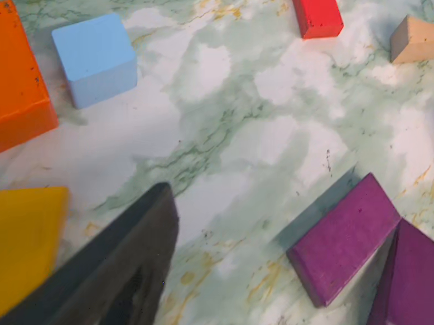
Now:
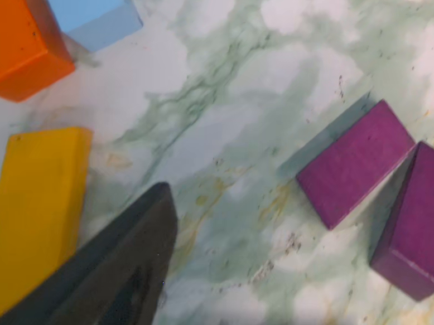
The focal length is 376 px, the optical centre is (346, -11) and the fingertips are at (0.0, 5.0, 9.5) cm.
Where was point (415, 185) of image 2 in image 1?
[401, 260]
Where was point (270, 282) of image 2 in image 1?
out of view
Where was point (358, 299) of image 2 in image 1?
out of view
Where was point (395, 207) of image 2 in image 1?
[383, 283]
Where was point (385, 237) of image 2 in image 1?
[377, 314]
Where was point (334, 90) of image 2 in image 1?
[322, 163]
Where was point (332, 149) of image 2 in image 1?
[326, 221]
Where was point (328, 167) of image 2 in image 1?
[323, 238]
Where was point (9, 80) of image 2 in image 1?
out of view
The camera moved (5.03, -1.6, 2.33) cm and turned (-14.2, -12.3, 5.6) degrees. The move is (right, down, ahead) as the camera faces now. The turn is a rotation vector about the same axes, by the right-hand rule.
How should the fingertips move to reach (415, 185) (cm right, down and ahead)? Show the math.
Match in image 1: (401, 260)
Lens distortion: small
With the camera's turn undone = (401, 260) rotated by (14.2, 12.3, -5.6) degrees = (495, 139)
Shift in x = 495 - 415 = 80 px
Pixels from centre = 495 - 346 = 149 px
Depth = (focal length * move right - pixels from centre * move ahead) / shift = (376 * 5.03 - 149 * 2.33) / 80 = (1891.28 - 347.17) / 80 = 1544.11 / 80 = 19.3 cm
Right of the camera ~ 3.5 cm
Down from the camera ~ 9.4 cm
From the fingertips = (right, down, depth) - fingertips = (3.5, 9.4, 19.3) - (0.0, 5.0, 9.5) = (3.5, 4.4, 9.8) cm
Between the fingers? no
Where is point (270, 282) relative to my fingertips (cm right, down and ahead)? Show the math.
Match in image 1: out of view, so can't triangulate
Depth by eye ~ 17.7 cm
Right of the camera ~ -3.6 cm
Down from the camera ~ 13.0 cm
From the fingertips = (right, down, depth) - fingertips = (-3.6, 13.0, 17.7) - (0.0, 5.0, 9.5) = (-3.6, 8.0, 8.2) cm
Between the fingers? no
